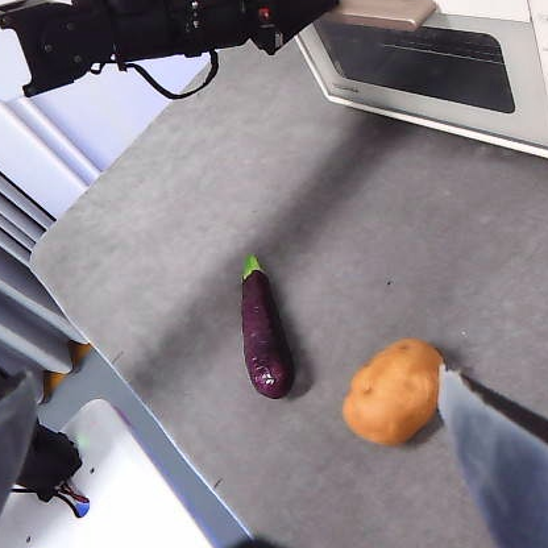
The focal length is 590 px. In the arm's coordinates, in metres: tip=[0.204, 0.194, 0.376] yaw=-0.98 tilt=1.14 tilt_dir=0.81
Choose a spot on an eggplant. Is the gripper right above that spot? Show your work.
Eggplant: pixel (264, 331)
Spot straight below the gripper: below the image
Gap right in the image ≈ -0.131 m
Gap up in the image ≈ 0.266 m
Image right, in the arm's axes = (cos(yaw), sin(yaw)) = (cos(-0.98), sin(-0.98)) = (0.557, -0.830)
Image up, in the arm's axes = (-sin(yaw), cos(yaw)) = (0.830, 0.557)
Move = gap right · image right + gap up · image up = -0.131 · (0.557, -0.830) + 0.266 · (0.830, 0.557) = (0.148, 0.257) m
Target = tip + move = (0.204, 0.194) + (0.148, 0.257) = (0.352, 0.451) m
Length of the move = √(0.148² + 0.257²) = 0.297 m
Lined up (within 0.02 m)? 0.297 ≥ 0.02, so no
